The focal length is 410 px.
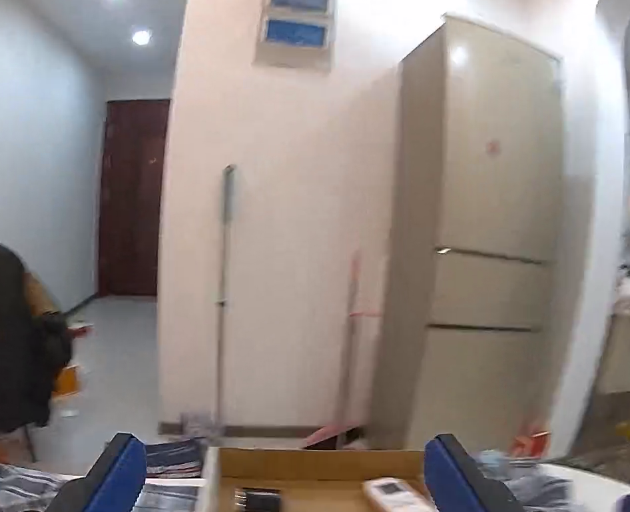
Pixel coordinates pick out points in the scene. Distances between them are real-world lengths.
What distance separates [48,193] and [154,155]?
4.524 ft

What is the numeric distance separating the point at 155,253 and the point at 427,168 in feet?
11.05

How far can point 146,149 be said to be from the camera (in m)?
3.94

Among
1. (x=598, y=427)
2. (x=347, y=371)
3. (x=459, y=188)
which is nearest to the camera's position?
(x=459, y=188)

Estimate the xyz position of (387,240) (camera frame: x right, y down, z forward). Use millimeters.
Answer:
(309, -71, 1727)

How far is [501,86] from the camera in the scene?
1225 mm

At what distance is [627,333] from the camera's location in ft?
4.95

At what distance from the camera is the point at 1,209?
81.17 inches

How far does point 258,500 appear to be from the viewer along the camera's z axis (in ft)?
0.99

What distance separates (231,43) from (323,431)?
1645 mm

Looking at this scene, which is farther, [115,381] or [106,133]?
[106,133]

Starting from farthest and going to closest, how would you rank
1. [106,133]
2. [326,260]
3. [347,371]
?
[106,133]
[326,260]
[347,371]

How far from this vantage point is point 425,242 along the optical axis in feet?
4.42

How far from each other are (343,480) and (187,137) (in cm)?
148.3

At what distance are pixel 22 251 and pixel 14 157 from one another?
0.69 meters

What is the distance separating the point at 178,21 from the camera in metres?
2.61

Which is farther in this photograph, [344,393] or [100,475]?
[344,393]

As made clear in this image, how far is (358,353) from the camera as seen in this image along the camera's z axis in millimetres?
1741

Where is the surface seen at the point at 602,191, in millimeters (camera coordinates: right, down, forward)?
(1222, -332, 1424)

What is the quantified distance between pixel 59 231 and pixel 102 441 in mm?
2247

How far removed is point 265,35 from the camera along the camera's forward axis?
1562 millimetres

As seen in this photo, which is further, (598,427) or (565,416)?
(598,427)

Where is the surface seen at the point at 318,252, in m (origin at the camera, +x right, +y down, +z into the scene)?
(0.015, -0.015, 1.684)
